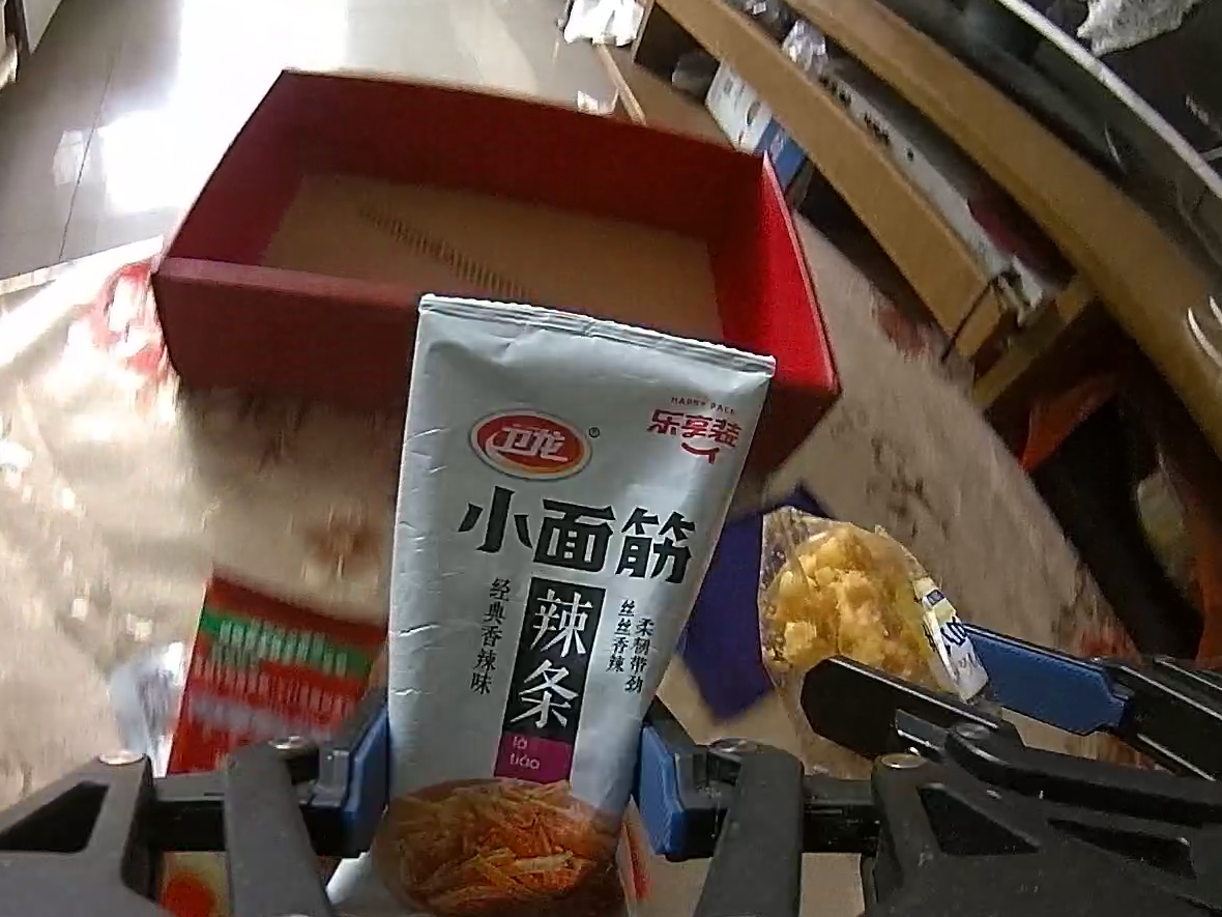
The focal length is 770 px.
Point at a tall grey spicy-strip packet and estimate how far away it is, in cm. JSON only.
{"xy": [572, 456], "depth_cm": 13.5}
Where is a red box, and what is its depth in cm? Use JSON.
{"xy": [405, 184], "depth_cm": 41.3}
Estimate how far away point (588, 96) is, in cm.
107.7
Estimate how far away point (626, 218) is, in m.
0.426
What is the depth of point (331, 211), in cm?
39.2
